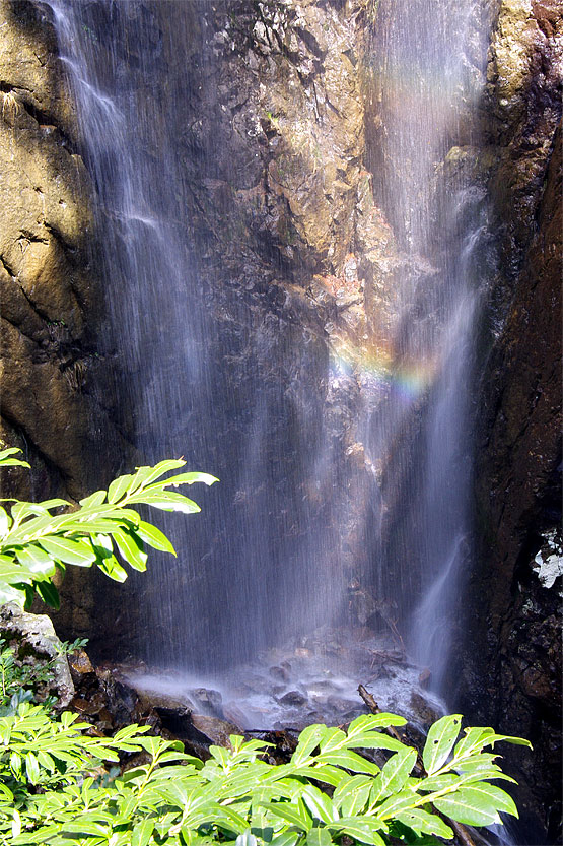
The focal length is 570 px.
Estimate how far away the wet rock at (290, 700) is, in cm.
646.5
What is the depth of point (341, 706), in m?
6.340
